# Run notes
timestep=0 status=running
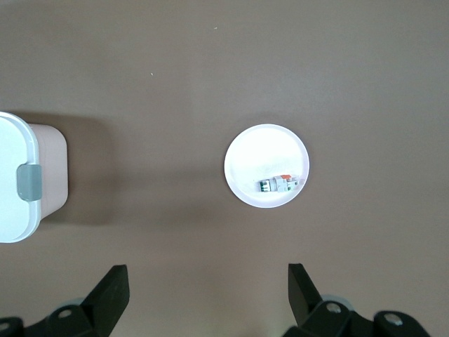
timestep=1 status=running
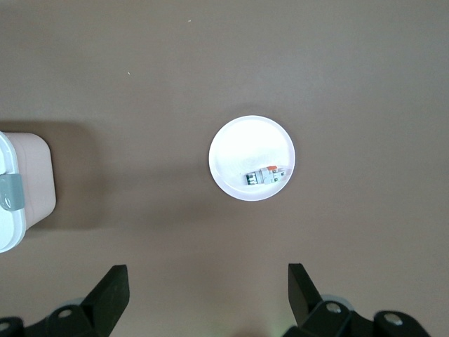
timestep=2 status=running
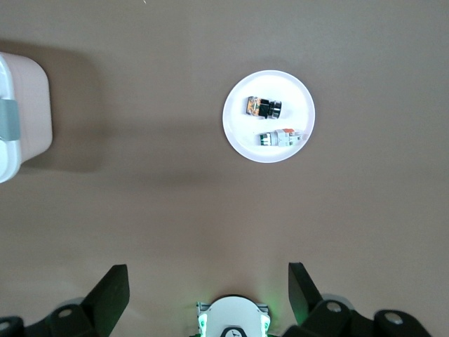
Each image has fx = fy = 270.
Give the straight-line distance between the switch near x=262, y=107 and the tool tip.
About 40.8 cm.
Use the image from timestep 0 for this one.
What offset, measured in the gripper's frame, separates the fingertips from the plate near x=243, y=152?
Right: 5.2 cm, up: 4.8 cm, forward: 44.1 cm.
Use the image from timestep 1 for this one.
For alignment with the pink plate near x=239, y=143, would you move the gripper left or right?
Right.
